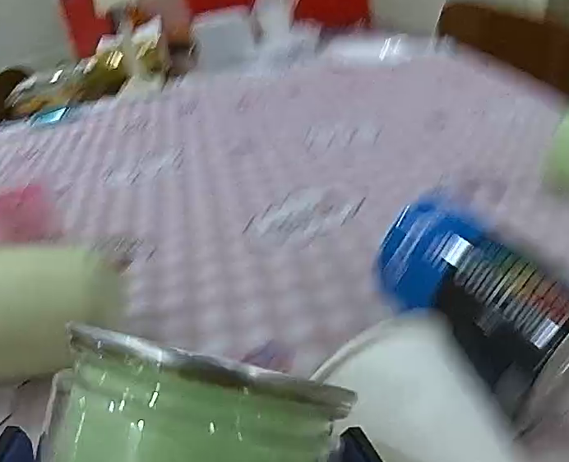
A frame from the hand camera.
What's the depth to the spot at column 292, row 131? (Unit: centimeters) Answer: 55.3
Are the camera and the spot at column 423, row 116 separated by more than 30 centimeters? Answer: yep
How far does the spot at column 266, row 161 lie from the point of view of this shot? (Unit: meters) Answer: 0.487
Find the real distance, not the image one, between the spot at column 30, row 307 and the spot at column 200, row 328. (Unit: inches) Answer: 4.0
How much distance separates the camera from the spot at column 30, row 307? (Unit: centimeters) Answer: 22.9
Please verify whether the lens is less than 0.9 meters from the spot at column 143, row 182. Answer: yep
